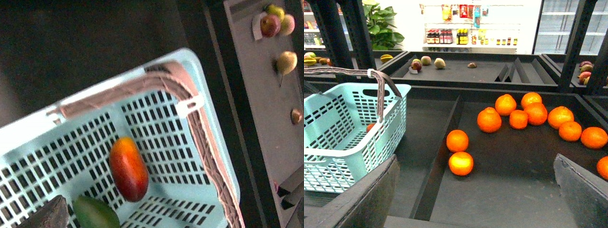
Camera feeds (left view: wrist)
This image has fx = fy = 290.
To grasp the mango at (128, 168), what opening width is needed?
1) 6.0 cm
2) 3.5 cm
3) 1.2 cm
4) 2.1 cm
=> 1)
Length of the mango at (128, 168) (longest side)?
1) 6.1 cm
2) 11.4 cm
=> 2)
